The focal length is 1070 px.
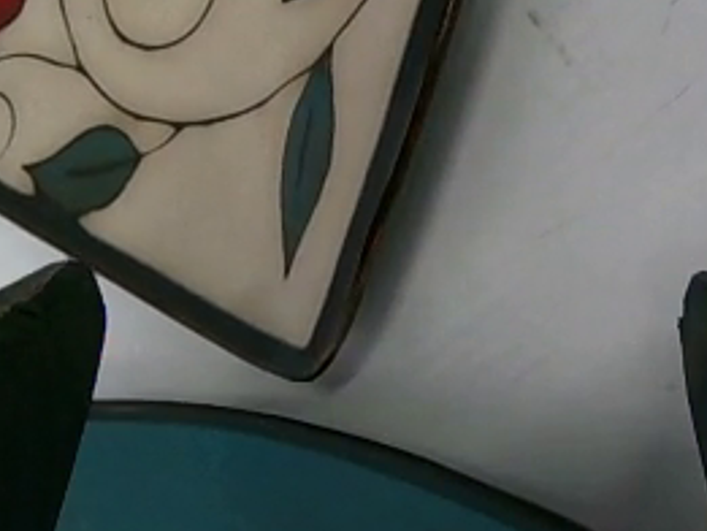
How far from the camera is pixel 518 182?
0.588ft

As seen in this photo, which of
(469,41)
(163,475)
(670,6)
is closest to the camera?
(670,6)

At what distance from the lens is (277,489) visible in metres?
0.191

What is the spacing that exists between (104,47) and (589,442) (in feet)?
0.403

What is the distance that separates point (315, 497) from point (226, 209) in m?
0.054

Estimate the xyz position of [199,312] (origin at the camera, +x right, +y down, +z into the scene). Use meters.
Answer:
(-0.029, 0.009, 0.203)

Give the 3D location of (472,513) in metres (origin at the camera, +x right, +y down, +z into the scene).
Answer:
(0.019, 0.038, 0.168)

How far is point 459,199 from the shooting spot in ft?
0.611

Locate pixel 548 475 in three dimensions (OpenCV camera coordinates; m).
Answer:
(0.033, 0.035, 0.182)

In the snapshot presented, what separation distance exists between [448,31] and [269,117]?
0.040 m

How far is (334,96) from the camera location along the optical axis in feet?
0.598

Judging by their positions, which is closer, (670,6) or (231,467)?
(670,6)

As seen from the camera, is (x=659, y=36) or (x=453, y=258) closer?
(x=659, y=36)

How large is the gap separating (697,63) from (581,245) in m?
0.035

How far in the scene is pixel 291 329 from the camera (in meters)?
0.190

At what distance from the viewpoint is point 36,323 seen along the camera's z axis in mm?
132

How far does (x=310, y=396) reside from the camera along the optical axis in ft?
0.690

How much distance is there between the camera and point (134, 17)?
0.212 meters

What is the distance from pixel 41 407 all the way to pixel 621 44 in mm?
101

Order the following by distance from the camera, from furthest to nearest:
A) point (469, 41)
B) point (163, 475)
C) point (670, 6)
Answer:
point (163, 475), point (469, 41), point (670, 6)

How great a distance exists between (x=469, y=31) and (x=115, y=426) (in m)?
0.102

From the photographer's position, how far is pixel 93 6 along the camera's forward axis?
219 millimetres

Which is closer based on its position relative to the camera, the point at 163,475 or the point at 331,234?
the point at 331,234
